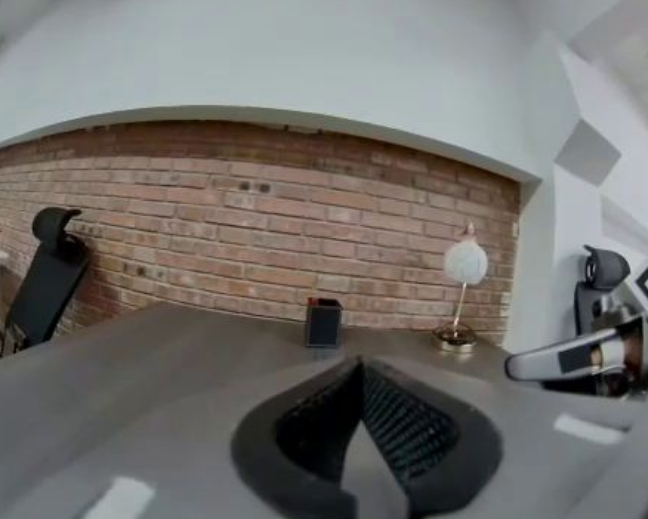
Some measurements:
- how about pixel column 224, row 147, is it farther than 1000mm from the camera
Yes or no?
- no
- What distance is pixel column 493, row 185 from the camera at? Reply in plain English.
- The image puts pixel column 493, row 185 at a depth of 749mm.
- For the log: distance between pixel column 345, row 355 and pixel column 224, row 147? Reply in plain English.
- The straight-line distance between pixel column 345, row 355 and pixel column 224, row 147 is 793mm.
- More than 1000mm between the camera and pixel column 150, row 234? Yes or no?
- no
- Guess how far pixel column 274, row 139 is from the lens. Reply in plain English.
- Measured from the camera, pixel column 274, row 139 is 732mm away.
